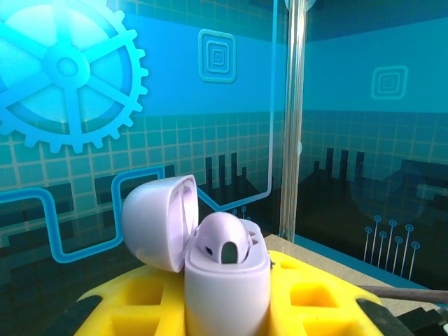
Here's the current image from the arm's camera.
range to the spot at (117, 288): 63 millimeters
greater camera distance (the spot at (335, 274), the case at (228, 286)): the spot at (335, 274)
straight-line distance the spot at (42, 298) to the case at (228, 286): 580 millimeters
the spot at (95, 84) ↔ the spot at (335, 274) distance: 696 millimeters
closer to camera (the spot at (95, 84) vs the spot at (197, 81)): the spot at (95, 84)
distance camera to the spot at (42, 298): 483 millimeters
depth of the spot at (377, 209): 710 millimeters
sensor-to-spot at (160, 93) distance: 573 millimeters
